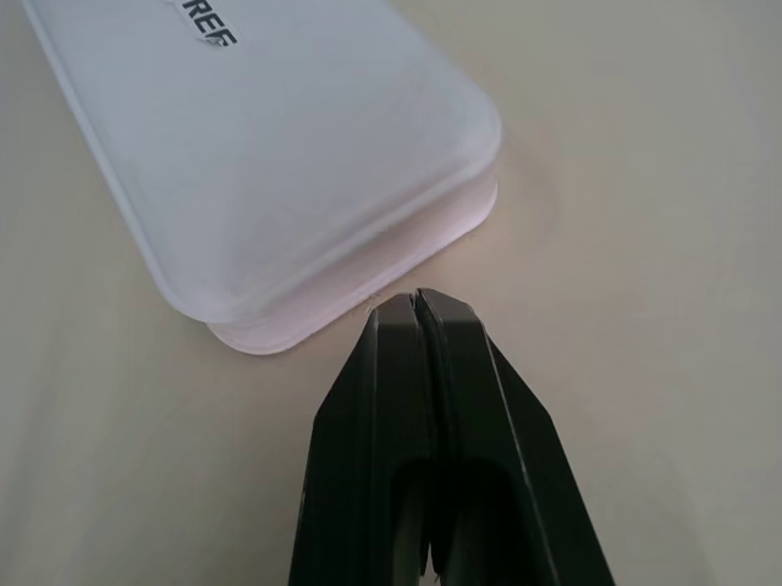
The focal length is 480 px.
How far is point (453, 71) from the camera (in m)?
0.117
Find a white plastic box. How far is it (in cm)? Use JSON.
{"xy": [340, 192], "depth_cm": 10.4}
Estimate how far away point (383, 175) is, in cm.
10.4
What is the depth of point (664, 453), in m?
0.095
